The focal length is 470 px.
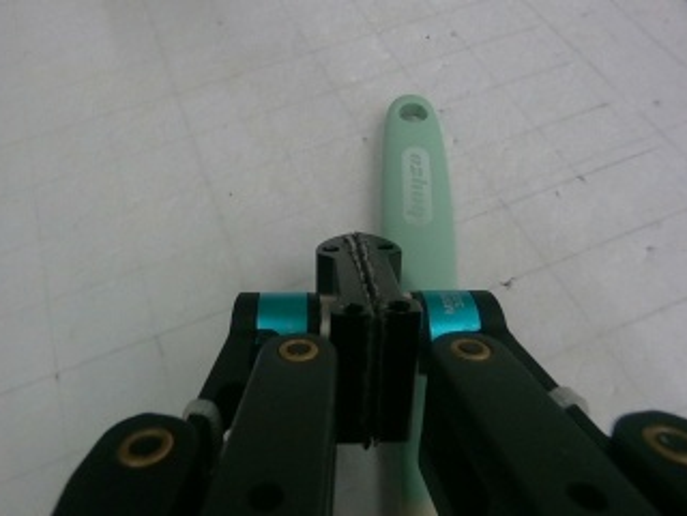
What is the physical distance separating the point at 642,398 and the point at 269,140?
0.11m

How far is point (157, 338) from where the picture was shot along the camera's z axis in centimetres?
10.6

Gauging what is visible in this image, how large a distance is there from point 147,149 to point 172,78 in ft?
0.10

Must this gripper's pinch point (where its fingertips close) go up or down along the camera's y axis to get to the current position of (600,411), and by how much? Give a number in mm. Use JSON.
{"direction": "down", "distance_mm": 25}

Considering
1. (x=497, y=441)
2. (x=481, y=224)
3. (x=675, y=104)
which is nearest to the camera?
(x=497, y=441)

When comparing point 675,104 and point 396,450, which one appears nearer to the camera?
point 396,450

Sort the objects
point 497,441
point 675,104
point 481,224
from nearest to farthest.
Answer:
1. point 497,441
2. point 481,224
3. point 675,104

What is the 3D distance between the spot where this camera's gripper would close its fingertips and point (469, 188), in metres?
0.04

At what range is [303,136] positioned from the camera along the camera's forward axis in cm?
13.7

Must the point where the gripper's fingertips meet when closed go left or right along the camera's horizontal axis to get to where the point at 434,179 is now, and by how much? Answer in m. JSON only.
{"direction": "right", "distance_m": 0.024}

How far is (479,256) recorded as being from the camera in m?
0.12

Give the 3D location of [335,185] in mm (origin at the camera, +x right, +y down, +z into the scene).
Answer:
(-2, -20, 128)

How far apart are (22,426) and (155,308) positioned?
0.04 metres

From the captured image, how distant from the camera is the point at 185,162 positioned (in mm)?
132

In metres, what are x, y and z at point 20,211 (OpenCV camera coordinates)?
(-0.091, -0.013, 0.123)

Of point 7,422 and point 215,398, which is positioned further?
point 7,422

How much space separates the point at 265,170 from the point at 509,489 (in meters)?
0.10

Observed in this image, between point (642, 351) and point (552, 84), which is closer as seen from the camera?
point (642, 351)

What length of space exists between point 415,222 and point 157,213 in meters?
0.07

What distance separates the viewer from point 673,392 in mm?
102

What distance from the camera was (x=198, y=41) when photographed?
15.9 centimetres

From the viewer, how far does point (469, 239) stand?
12.0 cm

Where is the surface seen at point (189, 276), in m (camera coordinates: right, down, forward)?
(-0.038, 0.005, 0.114)

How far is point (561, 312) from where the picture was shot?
11.1 centimetres

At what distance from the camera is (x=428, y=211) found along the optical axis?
4.63 inches

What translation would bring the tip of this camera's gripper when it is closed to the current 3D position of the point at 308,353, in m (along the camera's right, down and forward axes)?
(-0.004, 0.006, -0.051)
